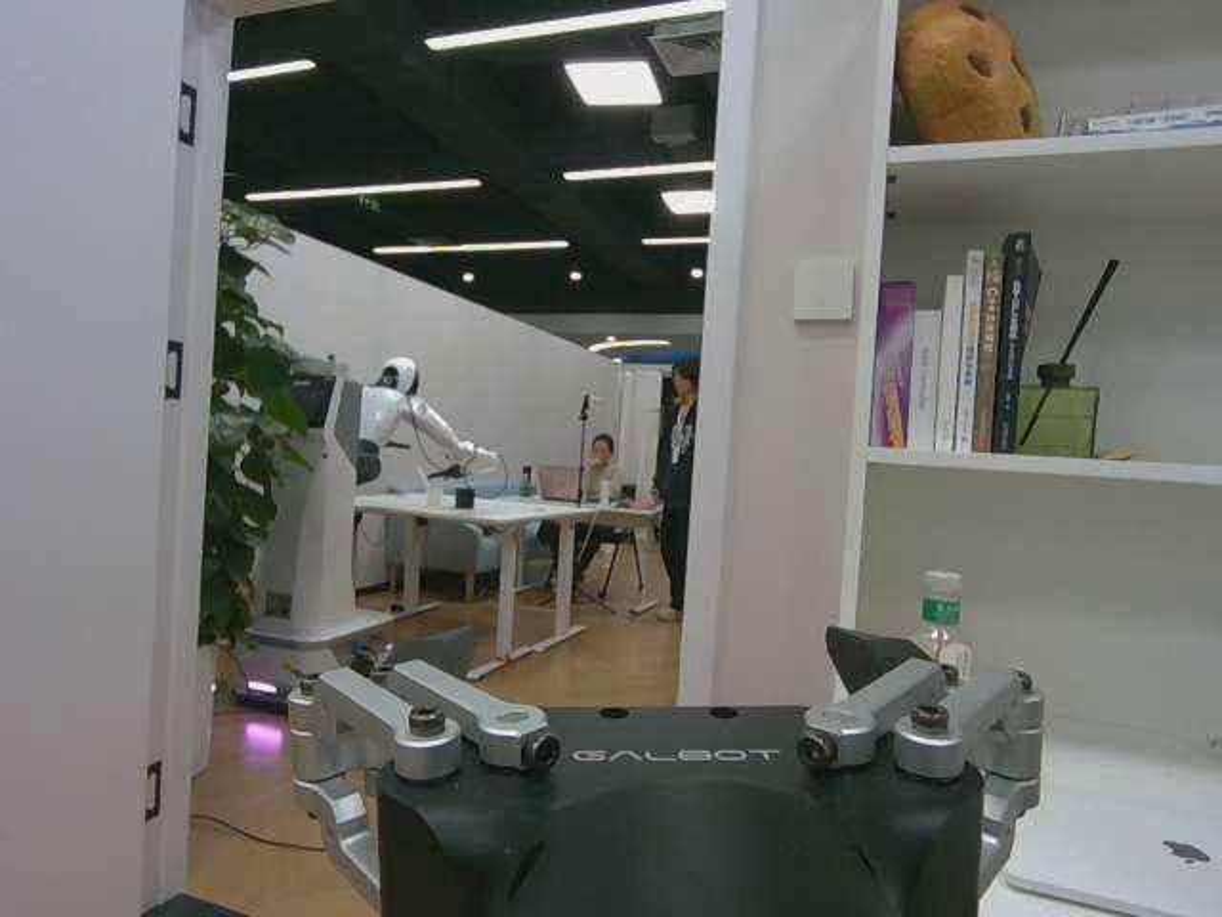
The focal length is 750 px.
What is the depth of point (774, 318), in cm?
115.6
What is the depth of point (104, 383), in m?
1.455
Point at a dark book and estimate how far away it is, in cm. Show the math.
Pixel: (1020, 291)
Opposite edges: (1011, 450), (1025, 233)
Apparent size = sqrt((1025 - 1011)^2 + (450 - 233)^2) = 217 px
Actual size: about 25.0 cm
Depth = focal length * actual size / apparent size = 750 * 25.0 / 217 = 86.4 cm
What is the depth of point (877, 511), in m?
1.089
